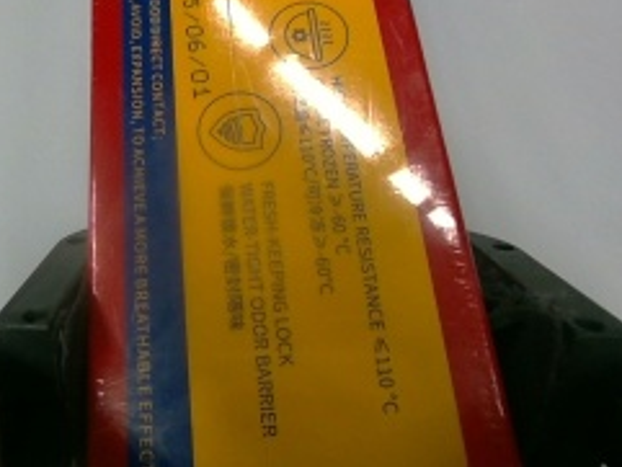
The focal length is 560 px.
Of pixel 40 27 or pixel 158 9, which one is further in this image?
pixel 40 27

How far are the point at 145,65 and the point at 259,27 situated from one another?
1.7cm

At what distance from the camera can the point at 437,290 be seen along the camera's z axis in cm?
7.3

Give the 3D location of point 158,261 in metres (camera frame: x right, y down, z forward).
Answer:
(-0.021, 0.004, 0.074)

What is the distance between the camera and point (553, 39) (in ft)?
0.558

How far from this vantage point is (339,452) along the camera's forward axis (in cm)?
6.8

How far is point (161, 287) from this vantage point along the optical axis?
73 mm

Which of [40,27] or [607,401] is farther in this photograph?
[40,27]

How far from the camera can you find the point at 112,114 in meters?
0.078

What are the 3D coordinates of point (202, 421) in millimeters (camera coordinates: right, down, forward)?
(-13, 23, 67)

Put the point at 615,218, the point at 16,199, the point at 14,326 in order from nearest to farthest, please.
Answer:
the point at 14,326
the point at 16,199
the point at 615,218

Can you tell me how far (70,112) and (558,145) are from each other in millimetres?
129

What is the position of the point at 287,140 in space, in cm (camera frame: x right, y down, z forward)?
(-0.3, -1.2, 7.6)

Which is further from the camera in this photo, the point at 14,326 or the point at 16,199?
the point at 16,199

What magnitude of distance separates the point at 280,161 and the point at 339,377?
0.094 ft

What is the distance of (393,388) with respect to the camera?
70mm

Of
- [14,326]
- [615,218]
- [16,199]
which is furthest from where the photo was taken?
[615,218]

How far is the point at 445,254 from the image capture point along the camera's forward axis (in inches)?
2.89

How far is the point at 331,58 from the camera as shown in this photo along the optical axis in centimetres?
8.0

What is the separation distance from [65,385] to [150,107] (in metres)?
0.039

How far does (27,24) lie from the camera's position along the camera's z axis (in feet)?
0.492

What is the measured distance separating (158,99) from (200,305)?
0.030m
